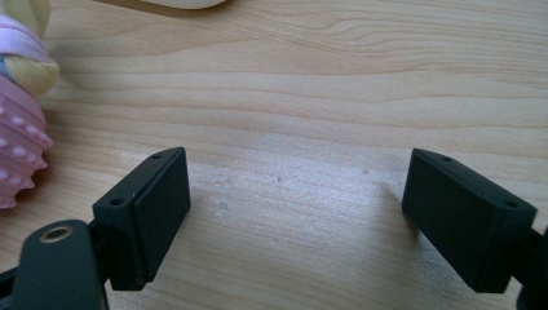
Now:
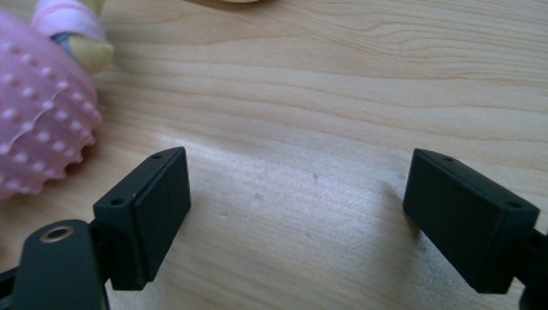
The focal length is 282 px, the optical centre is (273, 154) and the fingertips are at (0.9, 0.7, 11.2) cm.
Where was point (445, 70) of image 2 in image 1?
[402, 63]
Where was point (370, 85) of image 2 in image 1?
[330, 83]
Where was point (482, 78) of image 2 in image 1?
[438, 68]
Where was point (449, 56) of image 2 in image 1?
[405, 48]
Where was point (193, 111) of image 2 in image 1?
[152, 124]
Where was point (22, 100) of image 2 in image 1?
out of view
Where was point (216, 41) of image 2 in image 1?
[173, 50]
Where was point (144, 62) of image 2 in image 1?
[99, 77]
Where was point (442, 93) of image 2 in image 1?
[401, 86]
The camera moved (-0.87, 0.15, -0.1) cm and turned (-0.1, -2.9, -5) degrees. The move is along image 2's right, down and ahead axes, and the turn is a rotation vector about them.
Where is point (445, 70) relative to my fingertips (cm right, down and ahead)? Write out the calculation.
Match in image 1: (402, 63)
Lens distortion: small
Without the rotation = (402, 63) rotated by (0.1, 2.9, 5) degrees = (427, 73)
Disparity in x = 427 - 445 = -18 px
Pixels from centre = 427 - 273 = 154 px
Depth = (focal length × move right - pixels from centre × move ahead) / disparity = (282 × (-0.87) - 154 × (-0.1)) / (-18) = (-245.34 - (-15.4)) / (-18) = -229.94 / (-18) = 12.8 cm
Right of the camera = (x - centre x) × depth / focal length = (445 - 273) × 12.8 / 282 = 7.8 cm
Down from the camera = (y - centre y) × depth / focal length = (70 - 154) × 12.8 / 282 = -3.8 cm
Offset = (right, down, depth) - fingertips = (7.8, -3.8, 12.8) - (0.9, 0.7, 11.2) = (6.9, -4.5, 1.6) cm
Between the fingers? no
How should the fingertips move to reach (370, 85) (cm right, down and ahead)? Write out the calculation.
Match in image 1: (330, 83)
Lens distortion: small
Without the rotation = (330, 83) rotated by (0.1, 2.9, 5) degrees = (351, 88)
Disparity in x = 351 - 370 = -19 px
Pixels from centre = 351 - 273 = 78 px
Depth = (focal length × move right - pixels from centre × move ahead) / disparity = (282 × (-0.87) - 78 × (-0.1)) / (-19) = (-245.34 - (-7.8)) / (-19) = -237.54 / (-19) = 12.5 cm
Right of the camera = (x - centre x) × depth / focal length = (370 - 273) × 12.5 / 282 = 4.3 cm
Down from the camera = (y - centre y) × depth / focal length = (85 - 154) × 12.5 / 282 = -3.1 cm
Offset = (right, down, depth) - fingertips = (4.3, -3.1, 12.5) - (0.9, 0.7, 11.2) = (3.4, -3.8, 1.3) cm
Between the fingers? no
